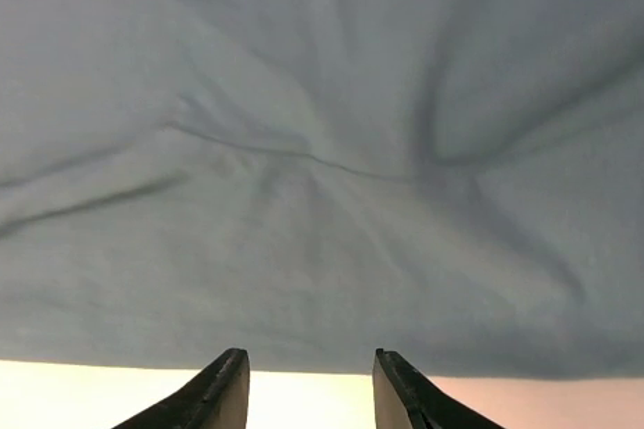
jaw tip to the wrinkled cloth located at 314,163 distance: 0.11 m.
